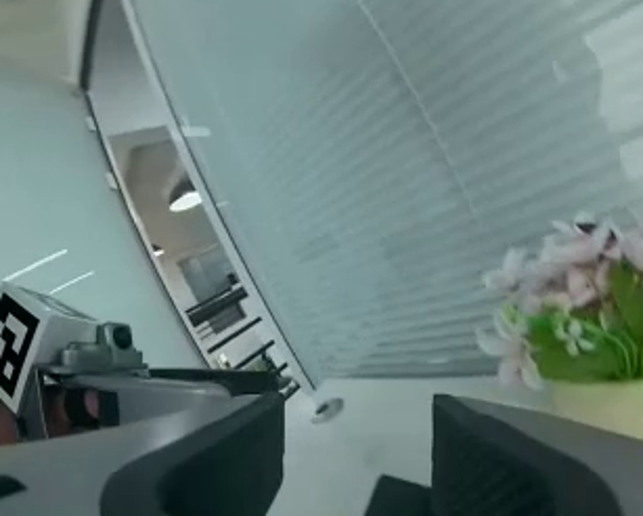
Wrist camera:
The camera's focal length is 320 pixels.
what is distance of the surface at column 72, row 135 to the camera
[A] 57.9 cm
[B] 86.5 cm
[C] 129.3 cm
C

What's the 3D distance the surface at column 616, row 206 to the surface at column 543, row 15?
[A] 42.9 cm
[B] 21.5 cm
B

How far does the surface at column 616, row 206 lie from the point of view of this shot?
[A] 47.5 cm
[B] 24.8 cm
B

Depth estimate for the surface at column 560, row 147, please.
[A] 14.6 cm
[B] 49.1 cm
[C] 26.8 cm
C

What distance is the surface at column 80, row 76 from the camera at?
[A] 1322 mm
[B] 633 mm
A

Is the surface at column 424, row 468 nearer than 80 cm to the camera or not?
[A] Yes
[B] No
A

